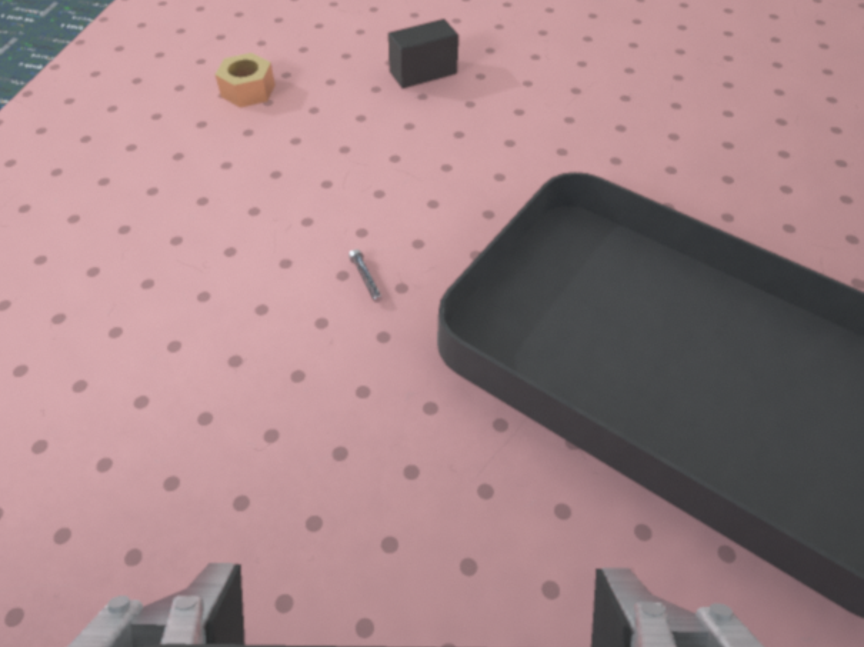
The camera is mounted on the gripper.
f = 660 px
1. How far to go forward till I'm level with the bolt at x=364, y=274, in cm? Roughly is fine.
roughly 25 cm
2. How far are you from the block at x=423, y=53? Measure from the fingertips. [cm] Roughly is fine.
roughly 45 cm
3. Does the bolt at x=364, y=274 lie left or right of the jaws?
left
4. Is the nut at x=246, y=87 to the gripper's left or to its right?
left
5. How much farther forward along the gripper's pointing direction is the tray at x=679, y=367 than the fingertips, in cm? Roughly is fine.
roughly 21 cm
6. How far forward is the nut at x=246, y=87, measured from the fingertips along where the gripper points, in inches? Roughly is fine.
roughly 15 in
